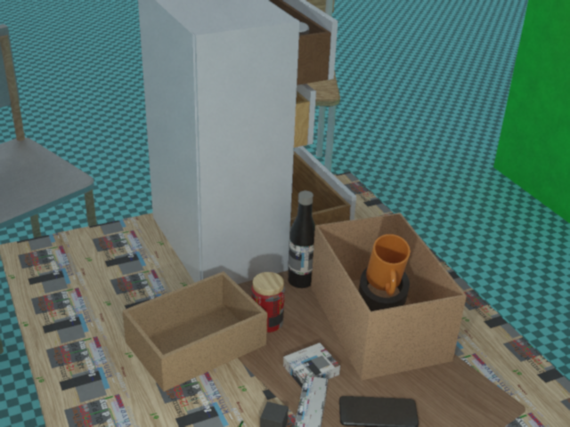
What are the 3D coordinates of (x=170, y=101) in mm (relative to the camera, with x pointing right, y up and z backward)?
(-239, 233, -1612)

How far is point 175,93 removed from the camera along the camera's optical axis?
1.572 meters

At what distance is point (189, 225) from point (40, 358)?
412 millimetres

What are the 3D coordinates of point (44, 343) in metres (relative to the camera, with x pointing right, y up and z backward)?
(-0.489, -0.265, -1.566)

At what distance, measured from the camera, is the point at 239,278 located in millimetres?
1745

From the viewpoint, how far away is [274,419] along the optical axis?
136.7cm

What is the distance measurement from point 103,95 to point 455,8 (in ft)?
8.783

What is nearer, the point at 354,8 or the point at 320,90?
the point at 320,90

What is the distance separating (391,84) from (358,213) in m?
2.357

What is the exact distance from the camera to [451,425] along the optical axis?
142.2 cm

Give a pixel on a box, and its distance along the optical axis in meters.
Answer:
(311, 364), 1.506 meters

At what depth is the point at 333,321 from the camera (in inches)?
64.07

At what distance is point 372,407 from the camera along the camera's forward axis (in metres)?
1.441

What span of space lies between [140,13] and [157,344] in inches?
27.90

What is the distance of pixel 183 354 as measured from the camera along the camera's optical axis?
1451mm

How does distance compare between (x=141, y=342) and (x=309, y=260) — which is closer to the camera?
(x=141, y=342)

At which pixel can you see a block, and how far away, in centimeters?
(274, 415), 137.4 centimeters

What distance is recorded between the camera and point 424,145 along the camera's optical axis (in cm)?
364.5

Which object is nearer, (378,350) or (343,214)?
(378,350)
